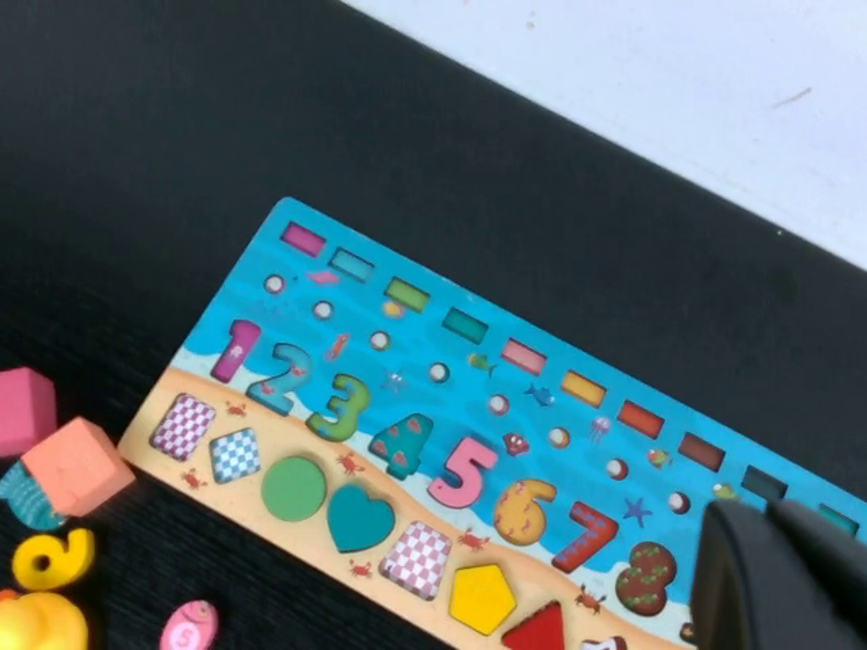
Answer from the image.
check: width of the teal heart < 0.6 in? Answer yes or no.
no
